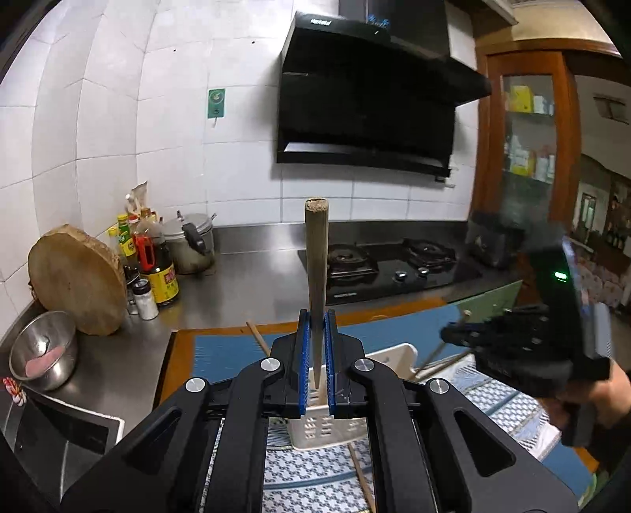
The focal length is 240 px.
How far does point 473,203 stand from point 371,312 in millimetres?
1167

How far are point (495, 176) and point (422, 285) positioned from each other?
3.110ft

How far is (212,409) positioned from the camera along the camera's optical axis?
0.06m

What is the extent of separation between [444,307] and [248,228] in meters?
0.81

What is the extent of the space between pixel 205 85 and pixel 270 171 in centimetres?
48.7

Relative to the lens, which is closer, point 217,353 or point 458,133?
point 217,353

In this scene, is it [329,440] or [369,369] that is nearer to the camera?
[369,369]

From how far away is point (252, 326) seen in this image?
10.45 inches

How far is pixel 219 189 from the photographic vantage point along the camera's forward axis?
3.056 feet

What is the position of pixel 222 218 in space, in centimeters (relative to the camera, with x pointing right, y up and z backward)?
(-41.1, 15.6, -98.2)

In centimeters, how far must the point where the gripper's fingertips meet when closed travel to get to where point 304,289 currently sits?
66.4

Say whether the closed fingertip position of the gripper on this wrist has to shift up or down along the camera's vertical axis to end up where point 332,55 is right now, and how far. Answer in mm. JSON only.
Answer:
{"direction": "up", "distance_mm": 740}

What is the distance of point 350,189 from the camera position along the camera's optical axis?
108.7 cm

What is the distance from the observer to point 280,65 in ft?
2.55

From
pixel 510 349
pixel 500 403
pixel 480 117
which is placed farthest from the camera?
pixel 480 117

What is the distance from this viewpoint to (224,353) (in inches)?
17.97

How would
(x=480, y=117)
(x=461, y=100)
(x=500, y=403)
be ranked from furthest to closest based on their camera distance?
(x=480, y=117) → (x=461, y=100) → (x=500, y=403)

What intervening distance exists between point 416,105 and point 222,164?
35.51 inches

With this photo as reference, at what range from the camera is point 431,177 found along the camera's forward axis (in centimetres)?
117.6

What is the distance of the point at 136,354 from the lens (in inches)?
16.95

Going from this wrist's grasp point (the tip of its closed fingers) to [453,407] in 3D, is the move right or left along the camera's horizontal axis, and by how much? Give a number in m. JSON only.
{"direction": "right", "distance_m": 0.041}

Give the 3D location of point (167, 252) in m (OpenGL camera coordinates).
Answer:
(-0.450, 0.007, -0.631)

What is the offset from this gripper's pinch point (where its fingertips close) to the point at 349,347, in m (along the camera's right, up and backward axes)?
(0.013, -0.002, 0.038)

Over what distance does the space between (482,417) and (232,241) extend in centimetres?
105.5

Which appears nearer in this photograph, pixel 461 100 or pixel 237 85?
pixel 237 85

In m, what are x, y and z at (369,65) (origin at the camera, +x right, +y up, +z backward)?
(0.195, 0.720, -0.705)

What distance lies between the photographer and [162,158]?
80.6 cm
